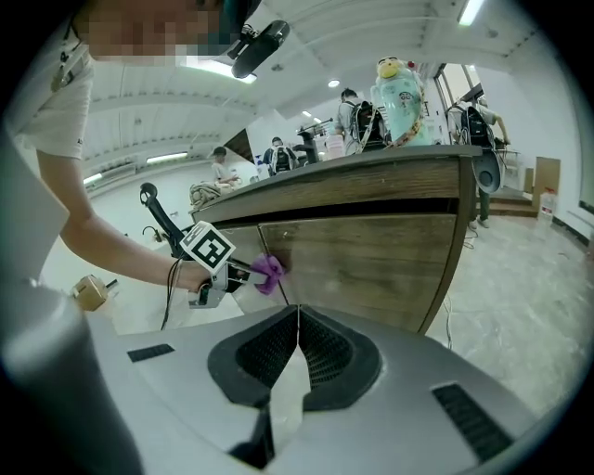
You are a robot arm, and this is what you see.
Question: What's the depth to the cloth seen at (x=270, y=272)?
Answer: Approx. 0.325 meters

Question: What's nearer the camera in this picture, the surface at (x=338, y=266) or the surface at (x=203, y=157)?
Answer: The surface at (x=338, y=266)

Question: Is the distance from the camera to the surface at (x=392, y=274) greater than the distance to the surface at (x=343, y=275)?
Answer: No

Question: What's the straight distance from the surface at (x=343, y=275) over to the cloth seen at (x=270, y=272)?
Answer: Approx. 0.167 meters

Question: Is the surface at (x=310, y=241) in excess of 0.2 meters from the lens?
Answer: Yes

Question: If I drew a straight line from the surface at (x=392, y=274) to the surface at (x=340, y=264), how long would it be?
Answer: Approx. 0.095 meters

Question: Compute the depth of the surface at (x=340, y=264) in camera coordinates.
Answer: Approx. 0.260 meters

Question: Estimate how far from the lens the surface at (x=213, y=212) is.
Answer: Approx. 0.397 meters

